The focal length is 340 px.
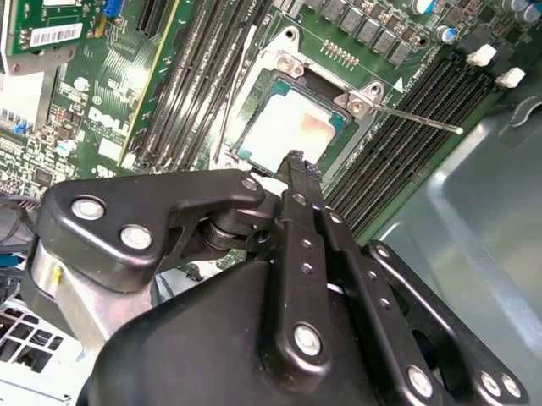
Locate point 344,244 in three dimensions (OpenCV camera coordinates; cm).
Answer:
(2.4, 1.4, 10.9)

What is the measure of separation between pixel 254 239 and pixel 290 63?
0.11m

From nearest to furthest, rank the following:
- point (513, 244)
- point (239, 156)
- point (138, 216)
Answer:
point (138, 216) < point (513, 244) < point (239, 156)

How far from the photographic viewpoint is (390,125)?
0.20 meters

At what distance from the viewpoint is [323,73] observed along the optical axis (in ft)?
0.59

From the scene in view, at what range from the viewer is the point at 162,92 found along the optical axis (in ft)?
0.62

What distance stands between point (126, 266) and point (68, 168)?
0.20 meters

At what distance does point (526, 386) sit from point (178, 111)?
0.20 m

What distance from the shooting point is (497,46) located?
171 millimetres

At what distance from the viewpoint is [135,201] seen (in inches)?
3.09

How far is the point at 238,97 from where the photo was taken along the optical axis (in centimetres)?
19.3

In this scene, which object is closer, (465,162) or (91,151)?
(465,162)

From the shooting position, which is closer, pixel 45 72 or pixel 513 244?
pixel 513 244

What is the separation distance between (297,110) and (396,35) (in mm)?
63

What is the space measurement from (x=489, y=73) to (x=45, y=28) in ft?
0.66

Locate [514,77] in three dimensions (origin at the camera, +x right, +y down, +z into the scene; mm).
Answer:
(121, -61, 164)

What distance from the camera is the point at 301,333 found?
0.203ft

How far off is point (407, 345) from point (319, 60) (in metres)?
0.15

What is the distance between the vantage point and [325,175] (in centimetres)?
21.6

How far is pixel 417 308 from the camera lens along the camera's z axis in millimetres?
104

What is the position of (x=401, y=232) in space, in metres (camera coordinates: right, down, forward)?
(0.085, 0.020, 0.216)

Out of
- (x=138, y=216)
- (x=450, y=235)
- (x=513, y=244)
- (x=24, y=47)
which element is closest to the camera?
(x=138, y=216)
